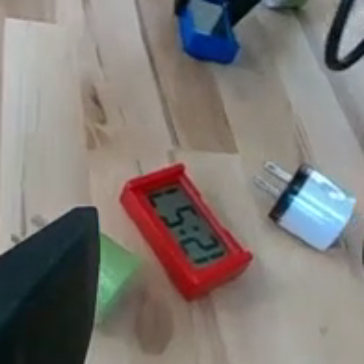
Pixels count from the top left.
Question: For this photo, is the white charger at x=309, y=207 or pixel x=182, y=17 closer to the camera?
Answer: the white charger at x=309, y=207

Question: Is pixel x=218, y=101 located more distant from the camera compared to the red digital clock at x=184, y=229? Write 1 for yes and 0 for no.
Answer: 1

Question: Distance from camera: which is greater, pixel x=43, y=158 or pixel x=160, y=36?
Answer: pixel x=160, y=36

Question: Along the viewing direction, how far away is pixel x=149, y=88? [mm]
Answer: roughly 366 mm

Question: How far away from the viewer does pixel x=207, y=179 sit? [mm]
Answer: roughly 333 mm

